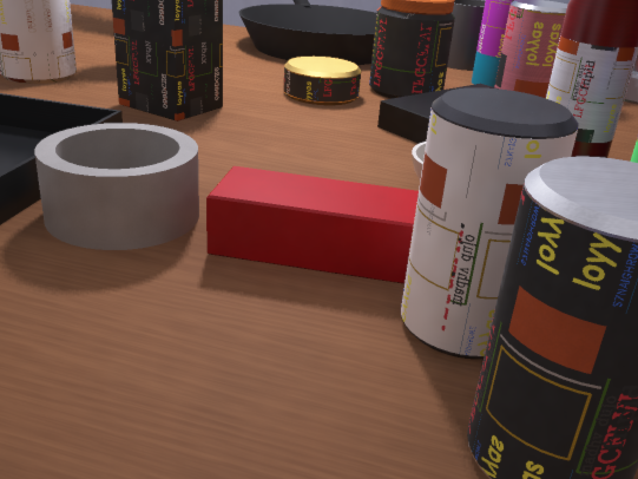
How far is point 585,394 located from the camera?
221 millimetres

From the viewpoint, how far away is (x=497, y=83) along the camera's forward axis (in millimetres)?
797

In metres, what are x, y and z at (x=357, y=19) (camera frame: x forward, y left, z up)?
(1.050, -0.061, 0.343)

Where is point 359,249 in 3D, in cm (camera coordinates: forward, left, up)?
(39.0, -2.4, -0.6)

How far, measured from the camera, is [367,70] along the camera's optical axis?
2.906 feet

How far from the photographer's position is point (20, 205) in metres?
0.444

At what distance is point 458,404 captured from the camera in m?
0.303

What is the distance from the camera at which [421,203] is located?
12.64 inches

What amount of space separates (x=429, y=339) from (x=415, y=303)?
19 millimetres

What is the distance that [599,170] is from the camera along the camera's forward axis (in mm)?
234

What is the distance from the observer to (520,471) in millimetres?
246

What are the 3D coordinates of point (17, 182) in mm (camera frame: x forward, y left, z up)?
(437, 195, 37)

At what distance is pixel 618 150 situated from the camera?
65.6 centimetres

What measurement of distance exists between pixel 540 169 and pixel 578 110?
33.4cm
